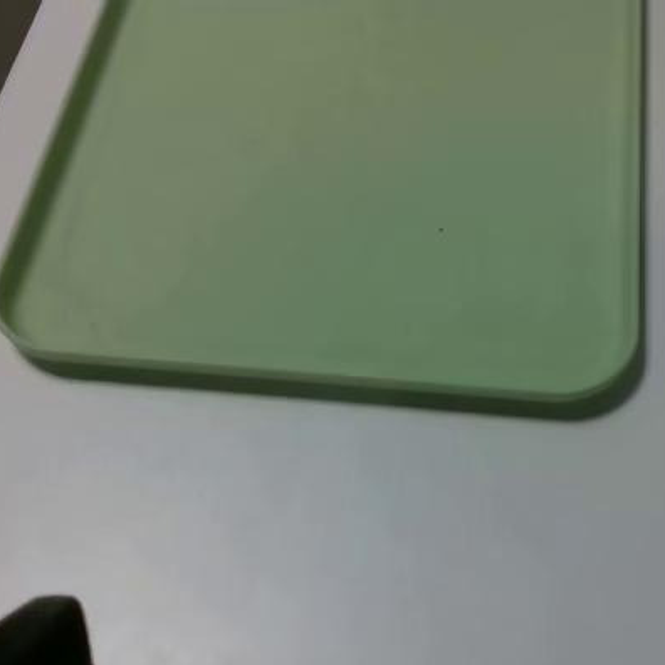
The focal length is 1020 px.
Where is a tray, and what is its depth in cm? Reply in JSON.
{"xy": [353, 200], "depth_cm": 44.6}
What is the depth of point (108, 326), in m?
0.41
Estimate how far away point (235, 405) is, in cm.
39.6
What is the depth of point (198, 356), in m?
0.41
